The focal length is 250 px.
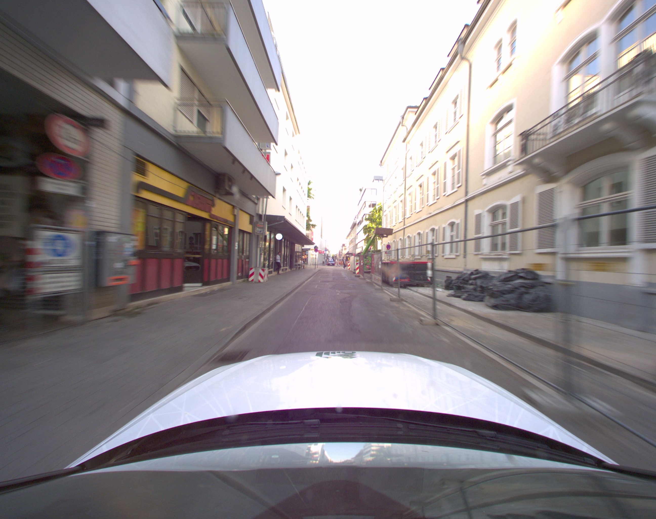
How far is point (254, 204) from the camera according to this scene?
13877 millimetres

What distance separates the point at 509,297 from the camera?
25.9 ft

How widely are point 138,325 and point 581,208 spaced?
12.0 metres

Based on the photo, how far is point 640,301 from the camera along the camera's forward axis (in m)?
5.57

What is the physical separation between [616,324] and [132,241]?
11.3 m

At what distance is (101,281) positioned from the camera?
4.69m

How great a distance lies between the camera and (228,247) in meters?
11.1

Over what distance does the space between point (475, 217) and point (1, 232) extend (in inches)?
617

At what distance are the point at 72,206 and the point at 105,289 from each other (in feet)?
5.43

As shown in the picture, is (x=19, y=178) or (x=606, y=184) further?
(x=606, y=184)

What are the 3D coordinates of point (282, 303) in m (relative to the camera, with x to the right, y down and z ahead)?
(-1.78, 1.60, 8.72)

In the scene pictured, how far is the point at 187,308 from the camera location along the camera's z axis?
252 inches

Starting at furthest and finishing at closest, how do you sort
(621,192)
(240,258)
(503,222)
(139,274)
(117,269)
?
(240,258), (503,222), (621,192), (139,274), (117,269)

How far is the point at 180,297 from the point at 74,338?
3547mm

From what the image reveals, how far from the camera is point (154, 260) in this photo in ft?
21.5

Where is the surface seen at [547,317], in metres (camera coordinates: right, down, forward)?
(5.99, 1.64, 6.83)

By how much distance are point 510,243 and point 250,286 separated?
1113cm

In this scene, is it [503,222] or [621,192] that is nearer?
[621,192]

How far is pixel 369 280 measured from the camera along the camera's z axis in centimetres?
1871

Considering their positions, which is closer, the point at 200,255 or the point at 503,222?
the point at 200,255

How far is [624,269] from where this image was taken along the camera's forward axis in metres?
5.97

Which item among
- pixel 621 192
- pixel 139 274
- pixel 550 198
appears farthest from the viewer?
pixel 550 198

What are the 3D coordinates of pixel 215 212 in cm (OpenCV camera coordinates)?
(-459, -175, 960)
